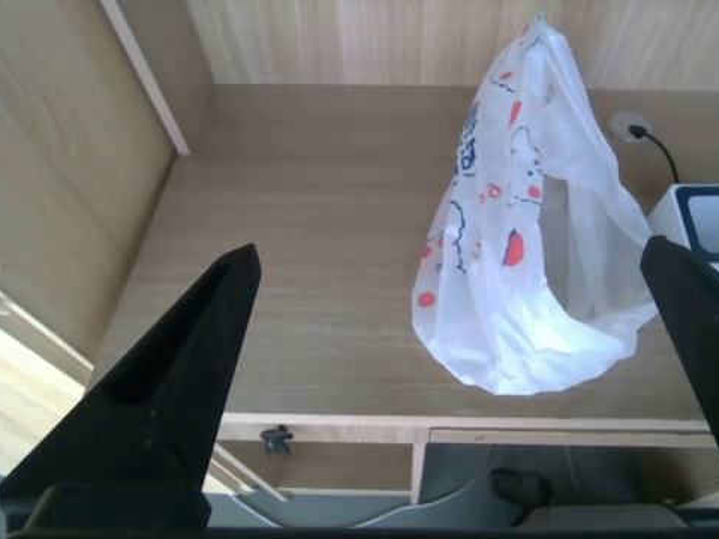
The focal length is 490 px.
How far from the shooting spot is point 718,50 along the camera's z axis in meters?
0.606

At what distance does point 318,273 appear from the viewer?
525 mm

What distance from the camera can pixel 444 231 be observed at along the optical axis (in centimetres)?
48.1

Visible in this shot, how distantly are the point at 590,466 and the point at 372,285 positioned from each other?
0.823 m

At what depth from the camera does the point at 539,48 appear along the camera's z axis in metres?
0.450

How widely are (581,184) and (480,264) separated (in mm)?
202

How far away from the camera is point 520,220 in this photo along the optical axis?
374mm

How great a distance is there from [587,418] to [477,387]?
0.325 feet

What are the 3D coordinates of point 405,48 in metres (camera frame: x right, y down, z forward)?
(0.058, -0.285, 0.647)

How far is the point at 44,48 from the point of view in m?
0.440

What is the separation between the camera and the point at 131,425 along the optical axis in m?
0.076

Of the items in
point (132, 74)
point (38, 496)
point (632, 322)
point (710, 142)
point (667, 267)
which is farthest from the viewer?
point (710, 142)

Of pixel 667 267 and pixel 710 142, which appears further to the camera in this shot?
pixel 710 142

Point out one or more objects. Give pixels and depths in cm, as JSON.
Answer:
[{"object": "bag", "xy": [523, 255], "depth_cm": 36.4}]

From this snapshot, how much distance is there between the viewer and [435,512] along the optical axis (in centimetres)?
101.7

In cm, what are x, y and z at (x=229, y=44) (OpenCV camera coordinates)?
(-16.7, -29.1, 66.3)

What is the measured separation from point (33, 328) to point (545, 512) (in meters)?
0.967

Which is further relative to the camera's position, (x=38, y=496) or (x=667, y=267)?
(x=667, y=267)
